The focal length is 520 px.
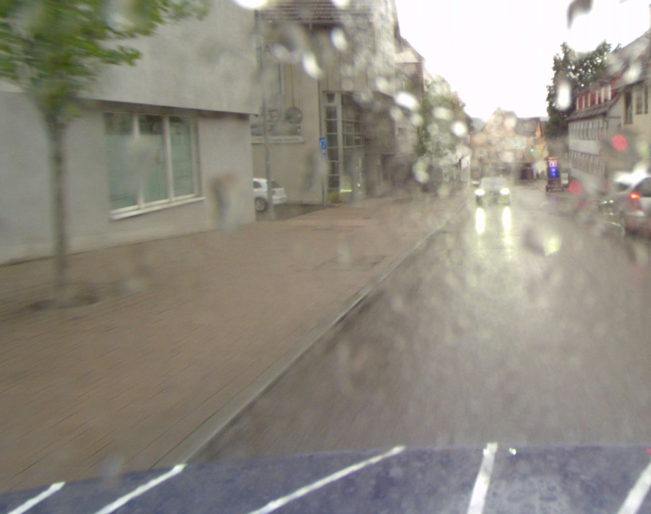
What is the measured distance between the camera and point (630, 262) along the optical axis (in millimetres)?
8574

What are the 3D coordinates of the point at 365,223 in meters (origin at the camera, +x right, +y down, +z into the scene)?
(1.49, -1.15, 18.73)

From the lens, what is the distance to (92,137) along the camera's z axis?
38.1 feet

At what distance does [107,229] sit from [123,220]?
513 mm

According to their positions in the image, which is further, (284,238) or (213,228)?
(213,228)

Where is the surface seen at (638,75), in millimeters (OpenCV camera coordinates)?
(17411, -10087, 25033)

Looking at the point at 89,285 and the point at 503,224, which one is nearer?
the point at 89,285

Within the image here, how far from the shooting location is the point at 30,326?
6947 mm

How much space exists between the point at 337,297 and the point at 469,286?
1899 millimetres

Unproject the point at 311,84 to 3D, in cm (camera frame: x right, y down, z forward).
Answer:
(-59, -848, 2638)

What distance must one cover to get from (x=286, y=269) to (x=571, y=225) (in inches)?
385

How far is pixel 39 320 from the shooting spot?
7.22 metres

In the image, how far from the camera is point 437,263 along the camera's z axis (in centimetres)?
1006

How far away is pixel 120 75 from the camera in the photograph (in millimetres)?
7283

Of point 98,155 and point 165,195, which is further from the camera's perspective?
point 165,195

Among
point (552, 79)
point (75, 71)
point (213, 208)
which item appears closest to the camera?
point (75, 71)

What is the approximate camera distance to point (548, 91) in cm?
5541

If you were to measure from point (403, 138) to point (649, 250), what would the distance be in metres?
25.3

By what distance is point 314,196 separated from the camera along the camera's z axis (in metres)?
27.6

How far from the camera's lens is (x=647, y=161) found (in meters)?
25.8

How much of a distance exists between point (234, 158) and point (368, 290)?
10010 mm

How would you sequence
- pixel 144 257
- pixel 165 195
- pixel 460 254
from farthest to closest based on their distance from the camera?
pixel 165 195, pixel 144 257, pixel 460 254

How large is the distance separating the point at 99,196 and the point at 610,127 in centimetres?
3178
